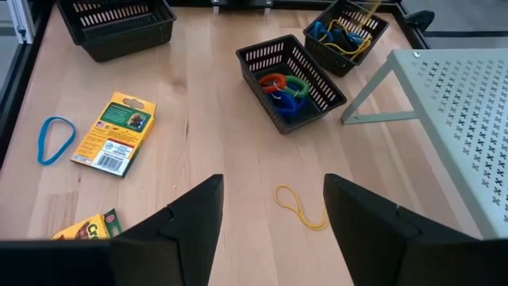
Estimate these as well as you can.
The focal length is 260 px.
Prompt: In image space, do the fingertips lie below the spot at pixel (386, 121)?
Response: yes

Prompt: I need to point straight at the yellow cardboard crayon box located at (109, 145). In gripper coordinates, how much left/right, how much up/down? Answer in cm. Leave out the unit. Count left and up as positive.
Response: (20.3, -7.2)

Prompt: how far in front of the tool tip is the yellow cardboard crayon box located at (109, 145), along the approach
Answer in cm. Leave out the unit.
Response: 22.4

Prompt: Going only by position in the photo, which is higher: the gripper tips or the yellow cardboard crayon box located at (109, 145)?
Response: the yellow cardboard crayon box located at (109, 145)

